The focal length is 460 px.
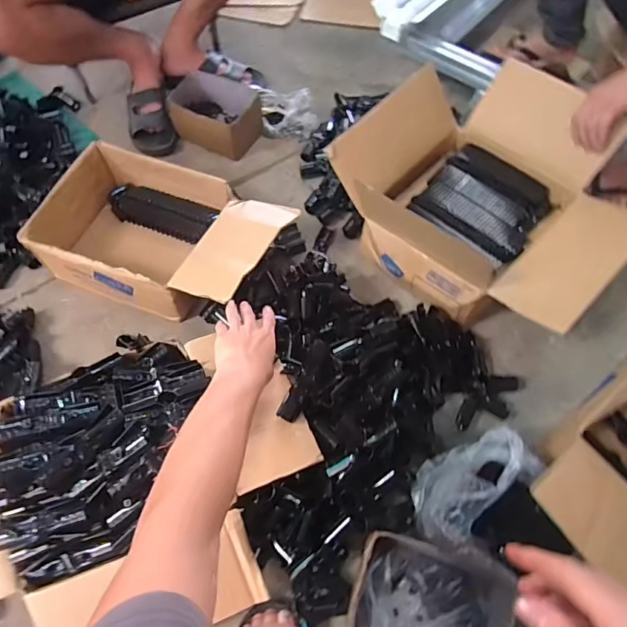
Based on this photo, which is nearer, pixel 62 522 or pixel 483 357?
pixel 62 522

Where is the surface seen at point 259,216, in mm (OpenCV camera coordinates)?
(-106, -175, 866)

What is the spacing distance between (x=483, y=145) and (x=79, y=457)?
3.112ft

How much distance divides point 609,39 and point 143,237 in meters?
1.196

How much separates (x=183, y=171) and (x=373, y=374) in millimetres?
569

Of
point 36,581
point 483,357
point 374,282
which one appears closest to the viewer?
point 36,581

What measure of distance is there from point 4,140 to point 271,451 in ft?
3.156

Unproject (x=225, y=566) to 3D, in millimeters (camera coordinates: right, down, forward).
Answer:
(-126, 358, 604)

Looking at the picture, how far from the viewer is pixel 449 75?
3.666 ft

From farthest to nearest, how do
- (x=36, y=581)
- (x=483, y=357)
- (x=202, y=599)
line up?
1. (x=483, y=357)
2. (x=36, y=581)
3. (x=202, y=599)

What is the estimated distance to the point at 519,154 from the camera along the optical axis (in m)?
0.973

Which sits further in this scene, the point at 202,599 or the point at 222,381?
the point at 222,381

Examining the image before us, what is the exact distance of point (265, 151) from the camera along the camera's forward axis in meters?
1.150

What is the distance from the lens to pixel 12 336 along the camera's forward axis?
838mm

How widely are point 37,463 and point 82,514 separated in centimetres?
8.9

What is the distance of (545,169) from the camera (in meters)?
0.951

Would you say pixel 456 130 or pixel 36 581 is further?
pixel 456 130

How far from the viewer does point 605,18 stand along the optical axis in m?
1.171

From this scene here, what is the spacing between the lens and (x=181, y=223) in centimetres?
100.6

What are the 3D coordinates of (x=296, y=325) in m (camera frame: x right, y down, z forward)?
(-0.034, 0.028, 0.821)

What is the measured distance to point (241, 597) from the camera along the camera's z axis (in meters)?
0.601

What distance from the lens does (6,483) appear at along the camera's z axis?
0.555 m

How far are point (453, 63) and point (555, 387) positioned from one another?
2.466 feet
